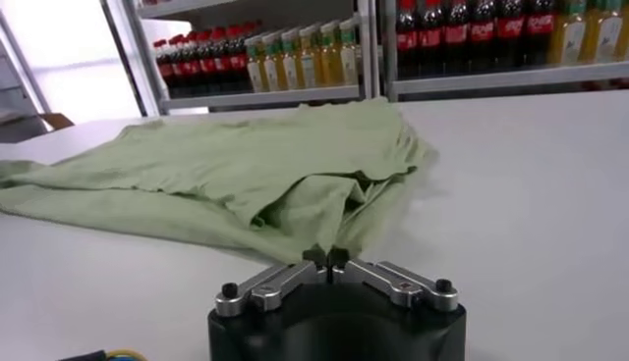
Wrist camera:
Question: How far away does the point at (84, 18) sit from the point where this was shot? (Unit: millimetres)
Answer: About 2044 mm.

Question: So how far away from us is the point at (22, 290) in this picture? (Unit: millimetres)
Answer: About 239 mm.

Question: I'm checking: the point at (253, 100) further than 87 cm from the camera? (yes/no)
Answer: Yes.

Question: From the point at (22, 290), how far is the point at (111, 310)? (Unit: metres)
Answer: About 0.088 m.

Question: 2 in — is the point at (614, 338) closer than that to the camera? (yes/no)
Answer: No.

